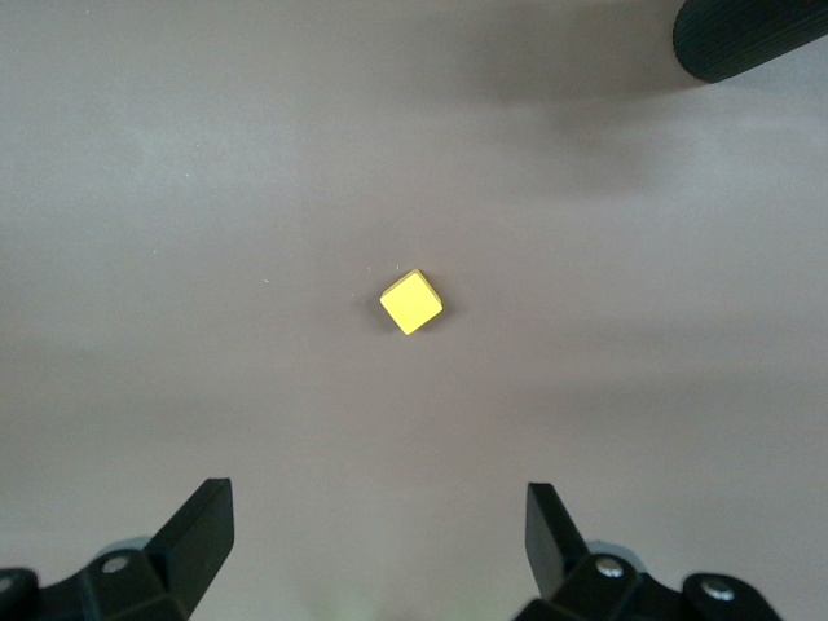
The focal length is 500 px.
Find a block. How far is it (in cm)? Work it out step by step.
Pixel: (412, 302)
Endpoints: (395, 281), (427, 323)
Span in pixels = sqrt((427 - 395)**2 + (323 - 281)**2) = 53 px
Actual span ~ 5.6 cm
Distance from the camera = focal length * actual span / span in pixels = 500 * 5.6 / 53 = 52.8 cm
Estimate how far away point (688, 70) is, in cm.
52.6
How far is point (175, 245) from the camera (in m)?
0.571
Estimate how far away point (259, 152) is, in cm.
55.1
